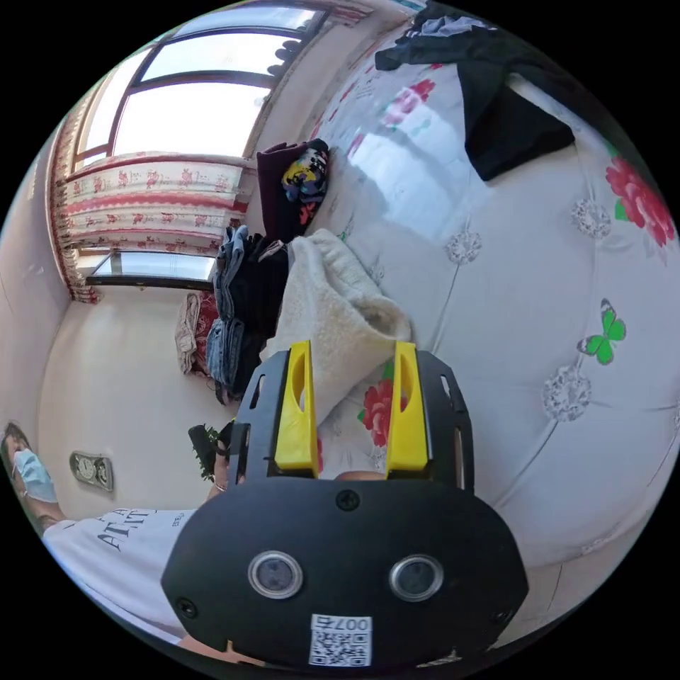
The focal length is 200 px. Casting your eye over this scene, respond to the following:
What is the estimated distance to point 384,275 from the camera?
0.223 metres

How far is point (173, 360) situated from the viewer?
1480mm

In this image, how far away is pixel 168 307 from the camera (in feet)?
5.484

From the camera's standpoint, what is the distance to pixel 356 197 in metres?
0.294

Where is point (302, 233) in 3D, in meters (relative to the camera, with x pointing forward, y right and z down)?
(0.555, -0.107, -0.349)

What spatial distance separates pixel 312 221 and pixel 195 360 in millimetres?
1544

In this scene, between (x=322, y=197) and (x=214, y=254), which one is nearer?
(x=322, y=197)

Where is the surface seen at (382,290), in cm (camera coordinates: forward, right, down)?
(22.4, 5.3, -6.5)

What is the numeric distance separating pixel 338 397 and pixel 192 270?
212.8 cm

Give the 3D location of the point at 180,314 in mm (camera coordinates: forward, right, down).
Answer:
(1340, -1303, -262)

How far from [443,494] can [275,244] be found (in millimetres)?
851

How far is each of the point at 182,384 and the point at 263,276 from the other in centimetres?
146.9

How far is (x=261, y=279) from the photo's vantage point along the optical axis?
0.652 m

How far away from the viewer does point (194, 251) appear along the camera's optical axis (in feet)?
4.908

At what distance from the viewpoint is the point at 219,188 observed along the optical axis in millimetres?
1141

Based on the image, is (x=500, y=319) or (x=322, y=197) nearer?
(x=500, y=319)

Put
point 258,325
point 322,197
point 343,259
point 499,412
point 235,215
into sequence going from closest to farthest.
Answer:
point 499,412, point 343,259, point 322,197, point 258,325, point 235,215

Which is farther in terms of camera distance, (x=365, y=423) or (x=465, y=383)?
(x=365, y=423)

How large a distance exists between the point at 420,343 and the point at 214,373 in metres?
0.903

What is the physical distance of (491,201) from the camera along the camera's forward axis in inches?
4.23

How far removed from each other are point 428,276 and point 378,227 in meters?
0.120

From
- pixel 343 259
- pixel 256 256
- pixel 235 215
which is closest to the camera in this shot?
pixel 343 259

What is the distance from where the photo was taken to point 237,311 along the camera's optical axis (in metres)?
0.702
